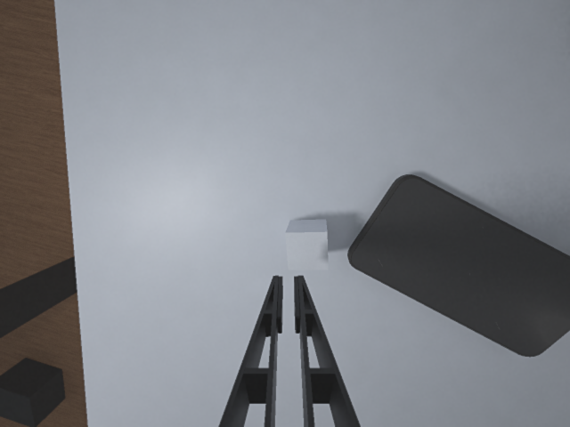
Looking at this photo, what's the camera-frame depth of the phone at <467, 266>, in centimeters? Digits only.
15

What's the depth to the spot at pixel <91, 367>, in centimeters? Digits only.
25

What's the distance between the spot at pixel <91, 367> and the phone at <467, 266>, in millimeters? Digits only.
368

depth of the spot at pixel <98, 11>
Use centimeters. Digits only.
15

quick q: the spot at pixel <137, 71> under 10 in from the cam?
Yes

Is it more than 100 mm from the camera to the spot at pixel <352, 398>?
Yes

